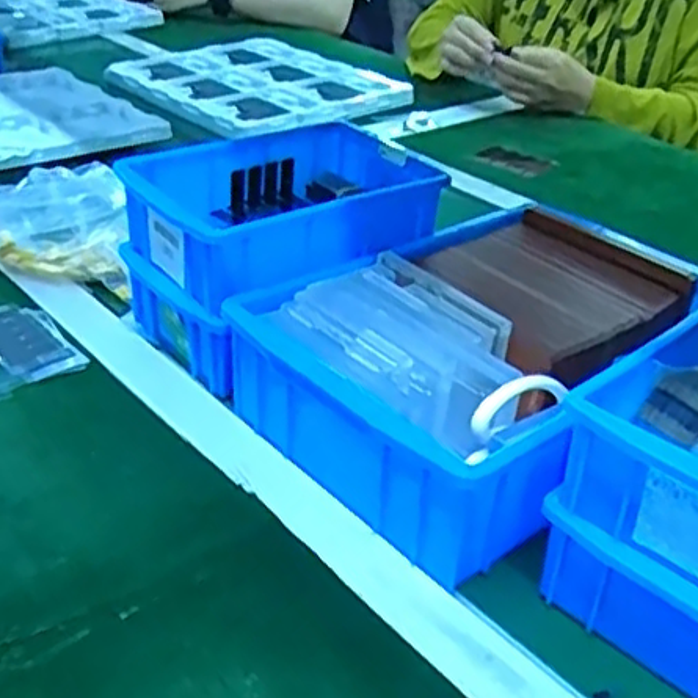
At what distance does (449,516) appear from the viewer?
16.95 inches

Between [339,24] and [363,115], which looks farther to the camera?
[339,24]

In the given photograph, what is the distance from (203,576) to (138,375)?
20.2cm

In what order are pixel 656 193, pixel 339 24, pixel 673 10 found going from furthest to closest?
pixel 339 24 > pixel 673 10 > pixel 656 193

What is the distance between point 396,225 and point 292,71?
0.73 meters

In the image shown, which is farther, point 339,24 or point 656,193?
point 339,24

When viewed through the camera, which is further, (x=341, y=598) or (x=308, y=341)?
(x=308, y=341)

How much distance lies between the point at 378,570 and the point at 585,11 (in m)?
1.14

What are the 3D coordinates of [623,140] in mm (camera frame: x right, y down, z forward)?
(344, -262, 1131)

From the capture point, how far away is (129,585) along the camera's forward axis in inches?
17.06

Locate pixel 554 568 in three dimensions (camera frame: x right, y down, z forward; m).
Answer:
(0.101, 0.108, 0.442)

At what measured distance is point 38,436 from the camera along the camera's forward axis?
0.55 meters

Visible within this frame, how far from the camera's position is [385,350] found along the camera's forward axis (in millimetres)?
508

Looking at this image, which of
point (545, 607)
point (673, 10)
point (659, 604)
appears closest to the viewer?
point (659, 604)

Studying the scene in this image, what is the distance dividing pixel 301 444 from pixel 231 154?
24.7 cm

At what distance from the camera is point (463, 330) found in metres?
0.53

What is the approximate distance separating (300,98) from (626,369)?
823 millimetres

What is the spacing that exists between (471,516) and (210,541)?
137 mm

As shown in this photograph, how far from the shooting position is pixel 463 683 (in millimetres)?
398

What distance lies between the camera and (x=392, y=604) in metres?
0.45

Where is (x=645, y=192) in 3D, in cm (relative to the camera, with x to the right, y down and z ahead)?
(31.8, -16.9, 97.0)

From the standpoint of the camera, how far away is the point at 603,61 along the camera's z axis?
1323 mm

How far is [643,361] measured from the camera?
1.403 feet
